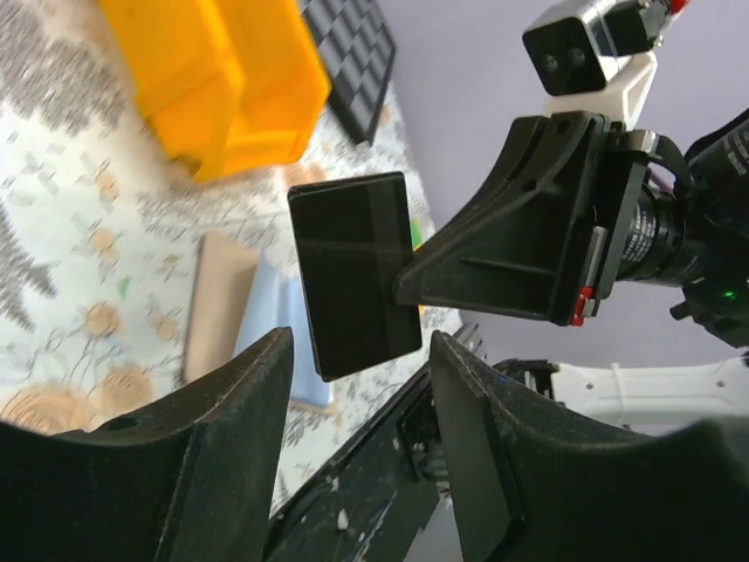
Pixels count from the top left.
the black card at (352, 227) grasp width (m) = 0.045
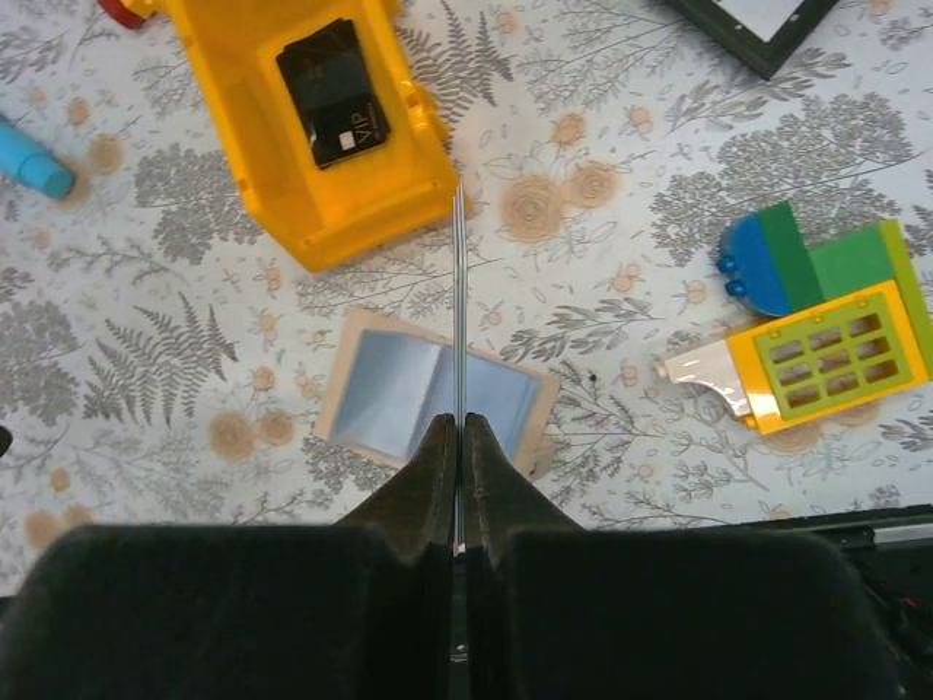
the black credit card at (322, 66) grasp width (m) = 0.057
